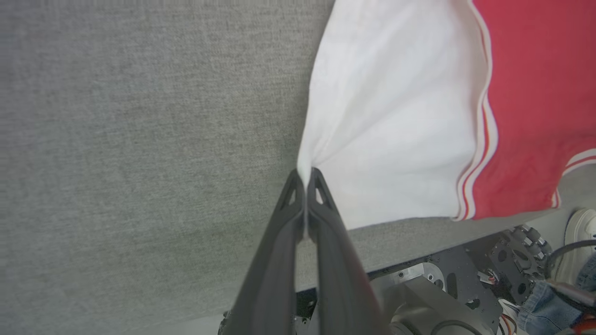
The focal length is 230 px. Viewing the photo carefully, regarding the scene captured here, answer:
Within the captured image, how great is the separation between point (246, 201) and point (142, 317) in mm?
81

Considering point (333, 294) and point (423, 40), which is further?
point (423, 40)

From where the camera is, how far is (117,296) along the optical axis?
0.106 meters

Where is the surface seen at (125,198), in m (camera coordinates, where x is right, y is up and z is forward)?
(-0.076, -0.017, 0.098)

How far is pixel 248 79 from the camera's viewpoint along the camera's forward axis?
10.3 centimetres

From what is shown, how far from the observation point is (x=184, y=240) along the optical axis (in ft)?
0.356

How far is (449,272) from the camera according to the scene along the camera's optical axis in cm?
42.1

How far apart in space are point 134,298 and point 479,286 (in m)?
0.591

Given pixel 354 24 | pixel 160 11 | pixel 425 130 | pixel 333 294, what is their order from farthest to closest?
1. pixel 425 130
2. pixel 354 24
3. pixel 160 11
4. pixel 333 294

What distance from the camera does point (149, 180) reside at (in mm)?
100

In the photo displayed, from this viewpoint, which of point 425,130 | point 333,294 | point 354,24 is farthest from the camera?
point 425,130

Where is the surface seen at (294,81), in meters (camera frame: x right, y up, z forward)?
(-0.002, 0.038, 0.109)

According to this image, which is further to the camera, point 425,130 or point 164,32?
point 425,130

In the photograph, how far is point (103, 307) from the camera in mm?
105

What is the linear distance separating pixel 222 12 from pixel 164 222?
0.098 metres

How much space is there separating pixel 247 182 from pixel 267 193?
11 millimetres

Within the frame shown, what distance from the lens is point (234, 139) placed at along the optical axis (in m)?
0.106

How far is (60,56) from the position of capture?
0.276 ft

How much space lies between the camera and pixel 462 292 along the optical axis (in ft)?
1.415

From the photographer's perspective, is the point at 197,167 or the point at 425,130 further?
the point at 425,130

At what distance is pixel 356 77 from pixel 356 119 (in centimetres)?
2.1

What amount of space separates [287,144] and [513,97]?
0.156 metres

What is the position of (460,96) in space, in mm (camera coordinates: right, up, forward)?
(100, 40, 138)
